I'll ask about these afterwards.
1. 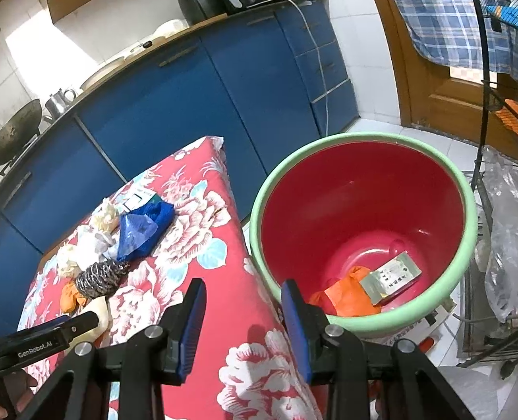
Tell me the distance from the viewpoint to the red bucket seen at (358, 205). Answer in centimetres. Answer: 39 centimeters.
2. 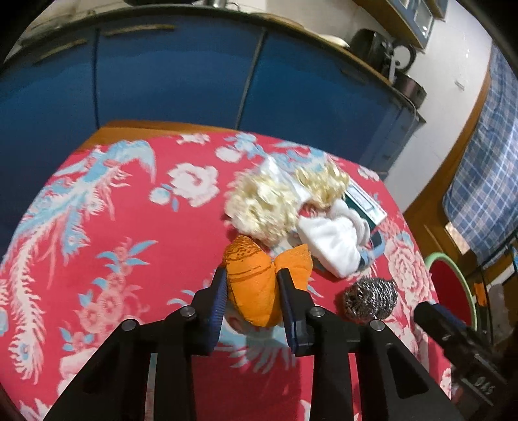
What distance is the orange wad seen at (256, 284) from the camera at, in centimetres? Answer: 11 centimeters.
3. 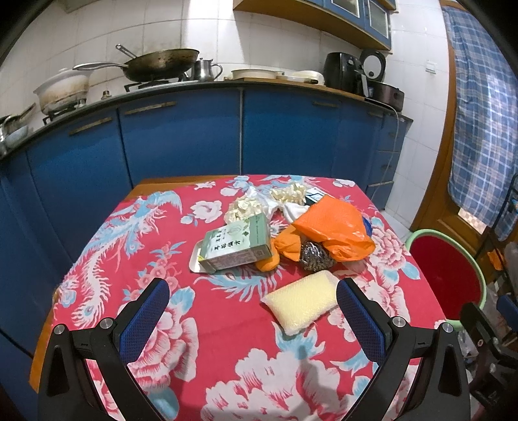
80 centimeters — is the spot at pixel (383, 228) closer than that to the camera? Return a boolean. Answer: True
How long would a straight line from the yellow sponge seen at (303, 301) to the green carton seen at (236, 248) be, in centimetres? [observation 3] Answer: 9 centimeters.
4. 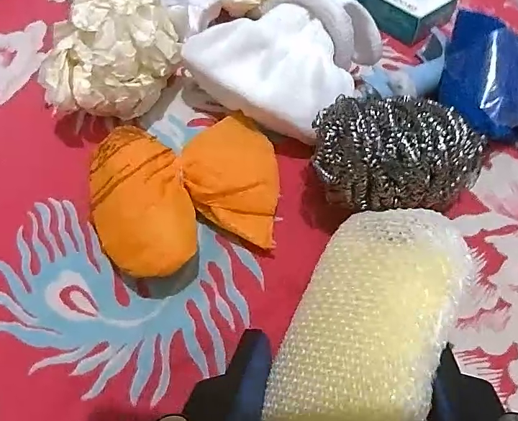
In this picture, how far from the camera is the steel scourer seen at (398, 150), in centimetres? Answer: 13 centimeters.
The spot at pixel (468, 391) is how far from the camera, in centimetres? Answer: 8 centimeters.
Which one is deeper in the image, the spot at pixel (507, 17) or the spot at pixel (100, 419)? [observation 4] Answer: The spot at pixel (507, 17).
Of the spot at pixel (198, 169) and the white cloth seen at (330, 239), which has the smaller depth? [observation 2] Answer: The white cloth seen at (330, 239).
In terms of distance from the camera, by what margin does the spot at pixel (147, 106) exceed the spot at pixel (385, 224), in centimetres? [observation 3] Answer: 11 centimeters.
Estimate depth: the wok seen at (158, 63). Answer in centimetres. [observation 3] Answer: 47 centimeters.
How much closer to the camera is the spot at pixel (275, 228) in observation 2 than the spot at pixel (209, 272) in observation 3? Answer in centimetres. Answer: 8 centimeters.
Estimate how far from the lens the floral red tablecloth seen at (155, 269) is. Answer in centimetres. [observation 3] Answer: 25 centimeters.
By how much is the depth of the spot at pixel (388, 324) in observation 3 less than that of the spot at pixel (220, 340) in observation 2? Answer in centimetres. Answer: 6 centimeters.
